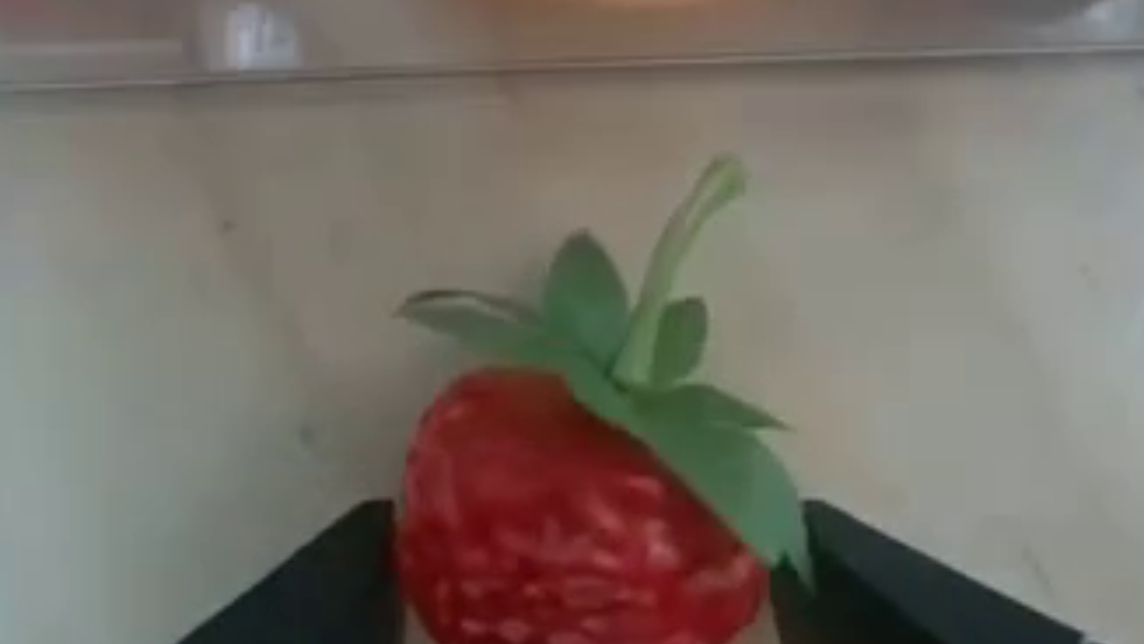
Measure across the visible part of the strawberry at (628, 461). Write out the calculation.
Real size ≈ 2.9 cm
Opposite edges: (404, 500), (756, 440)
Apparent size = sqrt((756 - 404)^2 + (500 - 440)^2) = 357 px
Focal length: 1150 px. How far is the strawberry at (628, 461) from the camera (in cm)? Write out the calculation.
Distance from the camera = focal length * real size / apparent size = 1150 * 2.9 / 357 = 9.3 cm
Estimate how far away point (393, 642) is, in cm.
9.3
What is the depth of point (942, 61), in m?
0.11
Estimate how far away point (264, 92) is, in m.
0.11
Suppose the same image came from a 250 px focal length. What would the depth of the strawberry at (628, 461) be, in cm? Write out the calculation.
Distance from the camera = focal length * real size / apparent size = 250 * 2.9 / 357 = 2.0 cm
